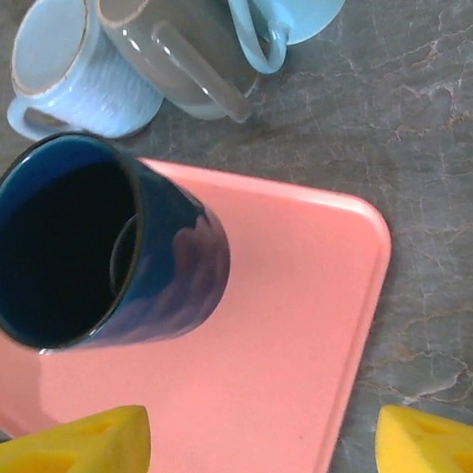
Prompt: Sweeping right in the camera image, does the gripper travel away from or toward the handle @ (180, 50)?
Response: away from

Prompt: If a banner gradually covered the image from the top down, which of the dark blue mug @ (100, 254) or the handle would be hidden first?
Response: the handle

Prompt: Rotate the picture 90 degrees clockwise. Does the dark blue mug @ (100, 254) end up below or above the handle?
Response: above

Prompt: Trimming the image from the bottom edge upward, which of the dark blue mug @ (100, 254) or the handle stays visible longer?
Response: the handle

Prompt: Were the photo reflected across its horizontal midline, where would the dark blue mug @ (100, 254) end up, left or right?
Response: left

